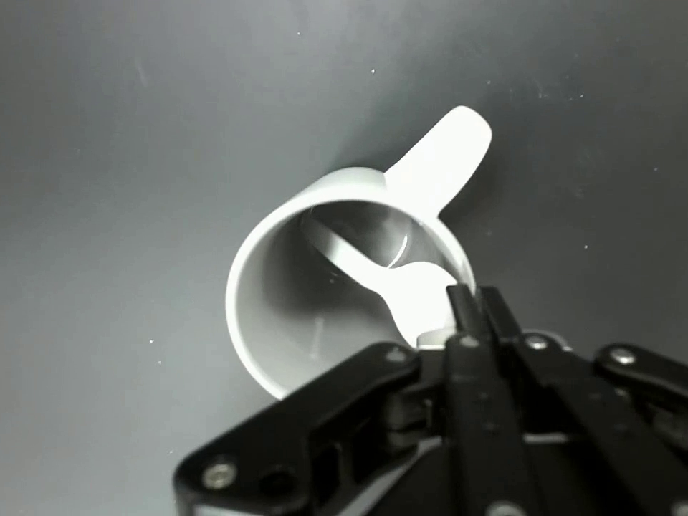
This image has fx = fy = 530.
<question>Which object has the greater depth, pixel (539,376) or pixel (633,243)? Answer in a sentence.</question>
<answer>Pixel (633,243) is deeper.</answer>
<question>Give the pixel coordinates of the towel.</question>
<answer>I can't spot any towel.</answer>
